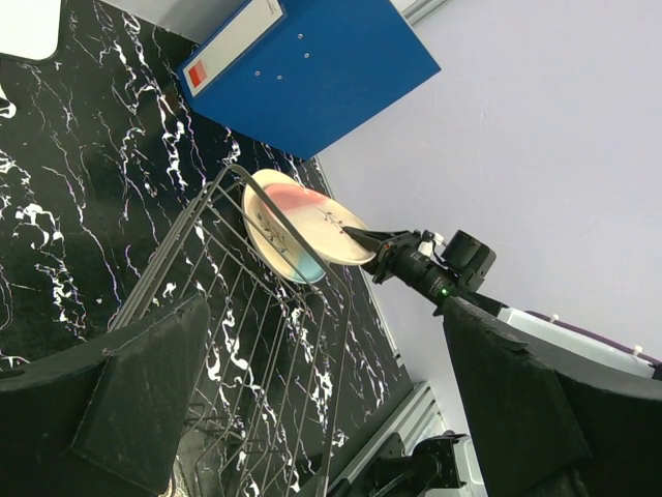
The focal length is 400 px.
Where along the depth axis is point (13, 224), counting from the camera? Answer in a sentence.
Point (13, 224) sits about 359 millimetres away.
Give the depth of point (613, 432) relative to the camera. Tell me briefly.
Around 62 millimetres.
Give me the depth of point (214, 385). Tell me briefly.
Estimated at 463 millimetres.
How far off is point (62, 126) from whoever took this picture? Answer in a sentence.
It's about 432 millimetres away.
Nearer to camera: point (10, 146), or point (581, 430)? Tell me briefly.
Should be point (581, 430).
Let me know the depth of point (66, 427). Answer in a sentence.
I'd estimate 68 millimetres.
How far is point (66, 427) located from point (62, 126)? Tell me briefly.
Estimated: 469 millimetres.
